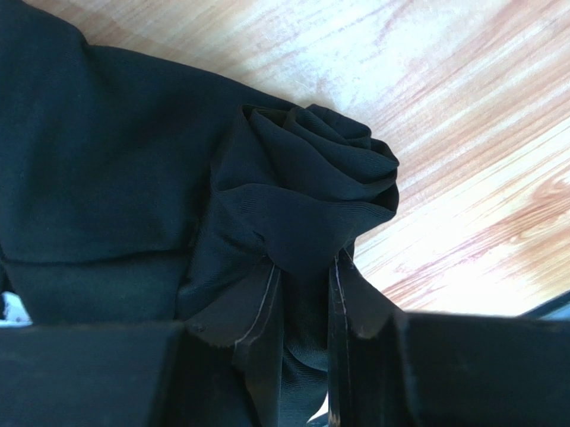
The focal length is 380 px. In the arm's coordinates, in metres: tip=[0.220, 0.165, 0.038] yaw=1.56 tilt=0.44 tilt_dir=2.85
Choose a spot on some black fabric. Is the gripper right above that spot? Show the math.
Black fabric: at (130, 175)
Going straight down, the gripper lands at: (302, 256)
Error right in the picture ≈ -0.062 m
Error up in the picture ≈ 0.031 m
Picture right, in the arm's axes = (cos(yaw), sin(yaw)) = (cos(1.56), sin(1.56)) = (0.011, 1.000)
Picture up, in the arm's axes = (-sin(yaw), cos(yaw)) = (-1.000, 0.011)
Move = error right × picture right + error up × picture up = -0.062 × (0.011, 1.000) + 0.031 × (-1.000, 0.011) = (-0.032, -0.062) m
New position = tip + move = (0.220, 0.165) + (-0.032, -0.062) = (0.188, 0.103) m
Distance to move = √((-0.032)² + (-0.062)²) = 0.070 m
Lined up (within 0.02 m)? 0.070 ≥ 0.02, so no
